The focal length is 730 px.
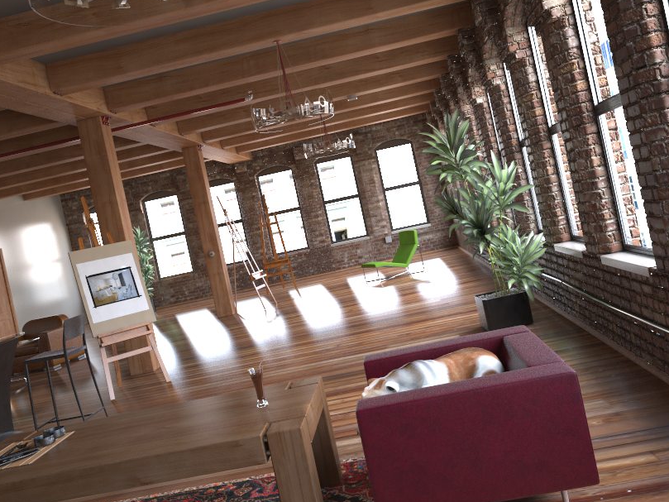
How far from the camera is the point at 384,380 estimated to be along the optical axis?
332 centimetres

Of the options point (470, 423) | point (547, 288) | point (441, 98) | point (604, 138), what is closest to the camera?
point (470, 423)

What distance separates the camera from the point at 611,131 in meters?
4.93

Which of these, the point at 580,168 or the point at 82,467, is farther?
the point at 580,168

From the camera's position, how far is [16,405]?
834cm

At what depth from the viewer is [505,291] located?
7.13 m

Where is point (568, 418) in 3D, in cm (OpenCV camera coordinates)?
(89, 63, 283)

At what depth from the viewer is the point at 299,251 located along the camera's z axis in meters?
17.8

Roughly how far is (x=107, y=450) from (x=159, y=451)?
1.14 ft

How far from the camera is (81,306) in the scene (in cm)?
1810

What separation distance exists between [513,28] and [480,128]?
3.16 m

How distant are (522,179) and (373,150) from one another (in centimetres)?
955

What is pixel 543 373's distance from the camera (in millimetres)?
2867

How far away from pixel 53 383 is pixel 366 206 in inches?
381

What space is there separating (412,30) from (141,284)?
414cm

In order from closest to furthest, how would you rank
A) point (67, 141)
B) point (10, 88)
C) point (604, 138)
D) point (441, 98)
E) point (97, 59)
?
point (604, 138) → point (10, 88) → point (97, 59) → point (67, 141) → point (441, 98)

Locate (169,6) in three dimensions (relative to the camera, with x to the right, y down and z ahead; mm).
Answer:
(-690, -1026, 3021)

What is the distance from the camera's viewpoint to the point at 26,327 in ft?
37.9

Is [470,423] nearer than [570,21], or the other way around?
[470,423]

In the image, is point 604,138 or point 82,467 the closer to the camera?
point 82,467

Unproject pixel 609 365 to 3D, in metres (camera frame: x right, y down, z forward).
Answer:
(1.83, 0.76, 4.94)

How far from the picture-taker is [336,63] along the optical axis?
9.73 m

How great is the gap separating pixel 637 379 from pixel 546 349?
1.62m
